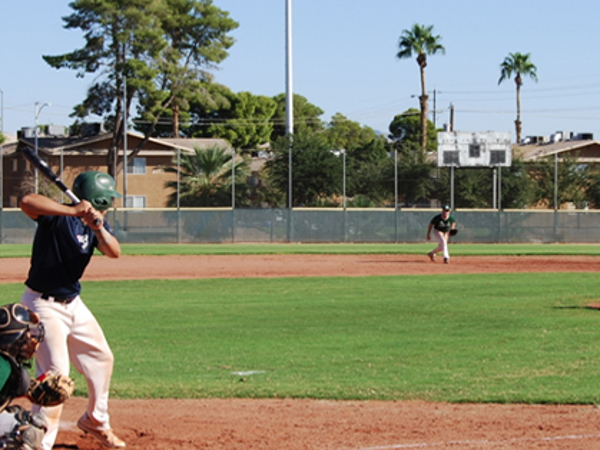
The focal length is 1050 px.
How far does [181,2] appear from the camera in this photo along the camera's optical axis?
70996 millimetres

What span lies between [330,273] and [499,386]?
17.9m

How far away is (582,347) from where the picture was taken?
46.1 feet

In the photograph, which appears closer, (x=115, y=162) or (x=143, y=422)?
(x=143, y=422)

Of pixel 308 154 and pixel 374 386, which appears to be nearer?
pixel 374 386

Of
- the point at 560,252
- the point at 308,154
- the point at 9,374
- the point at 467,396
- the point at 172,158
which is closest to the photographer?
the point at 9,374

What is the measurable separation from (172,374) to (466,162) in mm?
46383

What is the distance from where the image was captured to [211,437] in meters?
8.36

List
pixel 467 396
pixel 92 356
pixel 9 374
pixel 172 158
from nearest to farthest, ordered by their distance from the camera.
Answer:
pixel 9 374 < pixel 92 356 < pixel 467 396 < pixel 172 158

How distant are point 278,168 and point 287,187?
1.16 metres

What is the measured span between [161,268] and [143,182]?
1651 inches

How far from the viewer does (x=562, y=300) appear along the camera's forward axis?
20.2 m

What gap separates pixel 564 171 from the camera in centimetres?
6420

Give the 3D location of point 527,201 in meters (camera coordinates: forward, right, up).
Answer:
(61.80, 13.38, 1.40)

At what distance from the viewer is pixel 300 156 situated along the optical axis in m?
58.1

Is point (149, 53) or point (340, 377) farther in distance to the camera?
point (149, 53)

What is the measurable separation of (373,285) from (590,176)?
144 ft

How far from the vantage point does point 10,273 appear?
28005mm

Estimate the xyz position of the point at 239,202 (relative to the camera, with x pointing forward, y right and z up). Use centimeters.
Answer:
(5990, -345, 128)

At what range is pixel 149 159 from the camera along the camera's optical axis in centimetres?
7151

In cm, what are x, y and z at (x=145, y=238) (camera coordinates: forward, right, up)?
(4717, -699, -61)

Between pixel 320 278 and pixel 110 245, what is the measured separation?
1913 cm

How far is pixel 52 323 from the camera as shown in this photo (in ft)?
24.2
